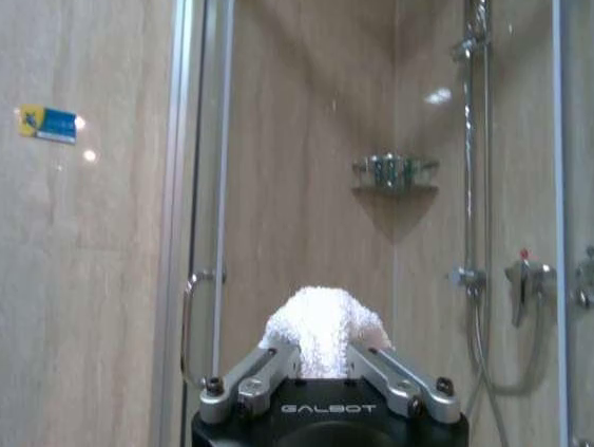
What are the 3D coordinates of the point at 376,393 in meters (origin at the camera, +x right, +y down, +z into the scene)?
(0.033, 0.053, 0.143)

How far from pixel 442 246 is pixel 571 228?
2.393ft

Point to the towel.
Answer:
(323, 328)

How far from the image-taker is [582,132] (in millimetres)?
423

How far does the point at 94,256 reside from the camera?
2.967ft

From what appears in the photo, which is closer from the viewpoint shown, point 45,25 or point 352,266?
point 45,25

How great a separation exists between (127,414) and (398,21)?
1401 millimetres

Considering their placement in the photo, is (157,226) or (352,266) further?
(352,266)

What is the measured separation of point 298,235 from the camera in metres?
1.17

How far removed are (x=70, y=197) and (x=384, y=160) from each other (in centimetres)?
97.5

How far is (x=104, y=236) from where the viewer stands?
36.16 inches

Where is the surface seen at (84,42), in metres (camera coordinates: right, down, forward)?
(-0.572, -0.365, 0.933)

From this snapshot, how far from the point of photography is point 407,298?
1248 mm

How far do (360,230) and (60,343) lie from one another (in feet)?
3.14

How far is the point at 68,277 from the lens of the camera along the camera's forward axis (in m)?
0.88

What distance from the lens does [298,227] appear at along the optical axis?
1167 millimetres

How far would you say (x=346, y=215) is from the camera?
126.5cm
